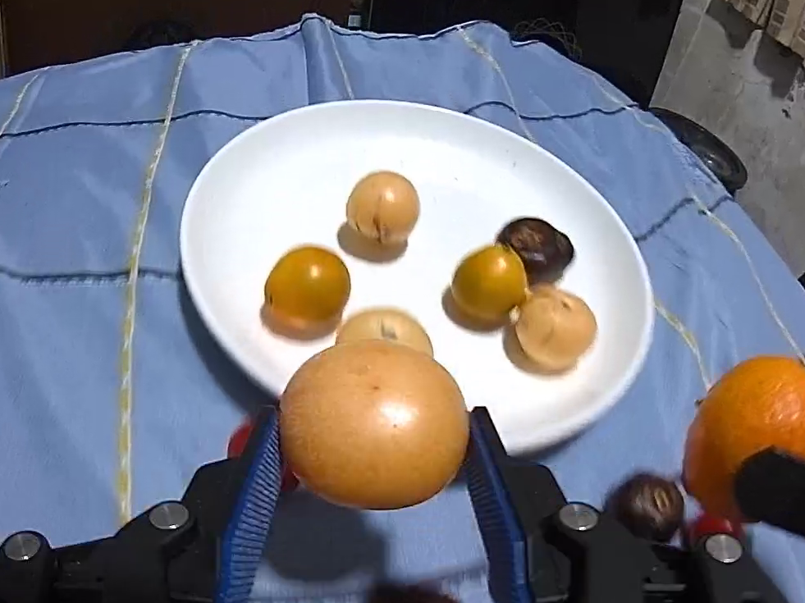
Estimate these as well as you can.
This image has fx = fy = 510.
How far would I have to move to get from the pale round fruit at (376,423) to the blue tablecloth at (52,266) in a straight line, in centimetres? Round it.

About 24 centimetres

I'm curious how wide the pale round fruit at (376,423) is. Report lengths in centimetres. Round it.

About 4 centimetres

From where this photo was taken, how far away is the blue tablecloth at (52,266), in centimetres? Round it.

About 25 centimetres

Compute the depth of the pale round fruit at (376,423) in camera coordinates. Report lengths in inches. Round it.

About 4 inches

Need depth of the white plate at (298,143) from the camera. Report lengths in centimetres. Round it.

About 31 centimetres

